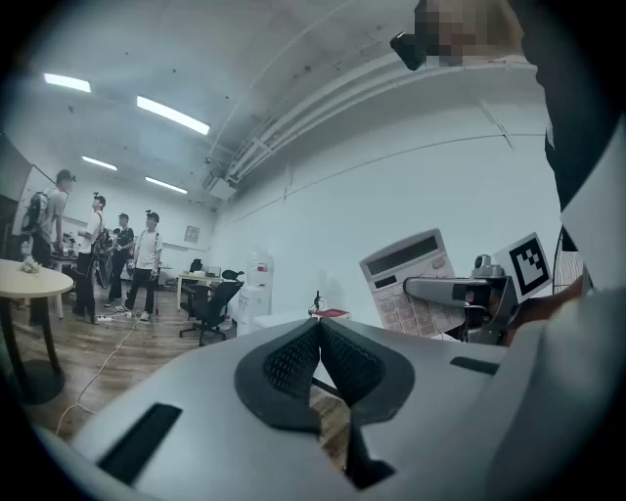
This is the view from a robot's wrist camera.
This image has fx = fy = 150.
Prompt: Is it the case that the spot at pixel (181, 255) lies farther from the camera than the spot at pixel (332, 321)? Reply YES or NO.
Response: YES.

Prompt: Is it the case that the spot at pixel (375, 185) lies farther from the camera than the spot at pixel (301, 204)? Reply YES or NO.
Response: NO.

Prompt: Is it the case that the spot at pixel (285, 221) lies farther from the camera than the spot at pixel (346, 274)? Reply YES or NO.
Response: YES.

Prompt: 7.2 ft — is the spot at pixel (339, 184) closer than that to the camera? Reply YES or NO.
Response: YES.

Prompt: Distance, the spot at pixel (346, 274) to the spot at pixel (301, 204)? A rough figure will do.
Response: About 3 ft.

